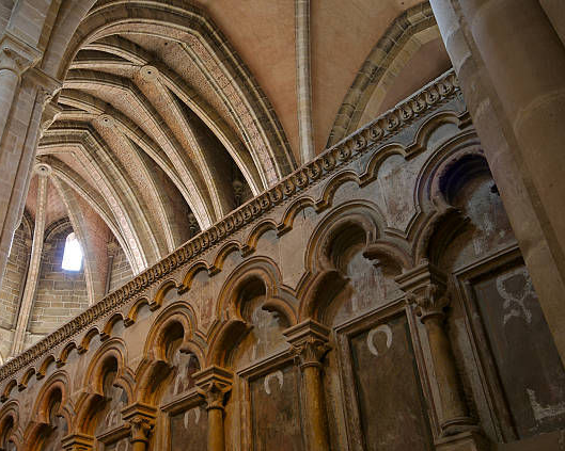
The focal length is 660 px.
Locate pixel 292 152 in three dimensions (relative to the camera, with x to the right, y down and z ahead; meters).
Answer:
(0.21, -1.55, 14.09)

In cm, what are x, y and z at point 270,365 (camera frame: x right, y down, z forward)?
(-8, 91, 431)

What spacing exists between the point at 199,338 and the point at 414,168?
198cm

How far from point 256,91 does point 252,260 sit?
10377mm

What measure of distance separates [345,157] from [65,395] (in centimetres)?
328

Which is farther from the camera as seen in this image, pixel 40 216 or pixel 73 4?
pixel 40 216

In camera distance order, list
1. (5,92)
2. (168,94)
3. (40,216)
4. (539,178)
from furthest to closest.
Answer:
1. (40,216)
2. (168,94)
3. (5,92)
4. (539,178)

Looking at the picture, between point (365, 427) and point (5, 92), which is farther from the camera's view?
point (5, 92)

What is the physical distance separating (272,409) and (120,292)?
7.11 feet

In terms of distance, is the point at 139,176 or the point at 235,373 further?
the point at 139,176

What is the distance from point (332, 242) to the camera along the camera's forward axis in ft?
14.0

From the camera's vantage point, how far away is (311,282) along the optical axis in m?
4.19

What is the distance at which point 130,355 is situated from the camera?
17.4 feet

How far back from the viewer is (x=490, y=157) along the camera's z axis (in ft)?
9.69

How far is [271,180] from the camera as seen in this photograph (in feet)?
45.0

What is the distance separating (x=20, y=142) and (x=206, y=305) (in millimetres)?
4296

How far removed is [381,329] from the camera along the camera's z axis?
12.6 feet

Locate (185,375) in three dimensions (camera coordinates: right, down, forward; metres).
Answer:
(-0.72, 1.12, 4.91)

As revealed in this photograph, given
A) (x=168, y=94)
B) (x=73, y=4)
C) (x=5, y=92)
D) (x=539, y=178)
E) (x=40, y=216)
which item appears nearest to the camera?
(x=539, y=178)

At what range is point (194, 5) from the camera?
46.4 feet

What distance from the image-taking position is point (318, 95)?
1409 cm

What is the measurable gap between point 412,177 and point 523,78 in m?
1.47

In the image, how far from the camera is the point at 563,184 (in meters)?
2.26
